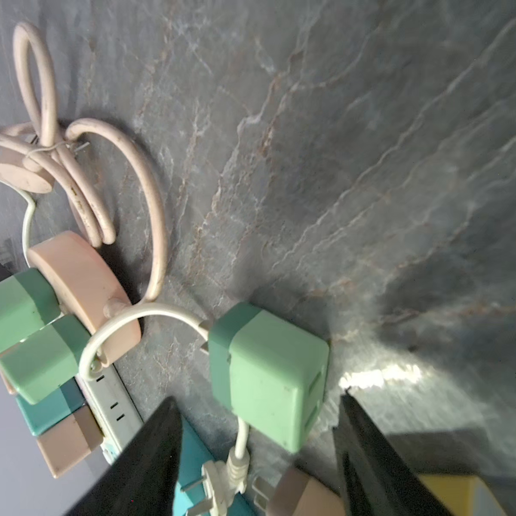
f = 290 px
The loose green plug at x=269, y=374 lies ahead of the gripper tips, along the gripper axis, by 13 millimeters.
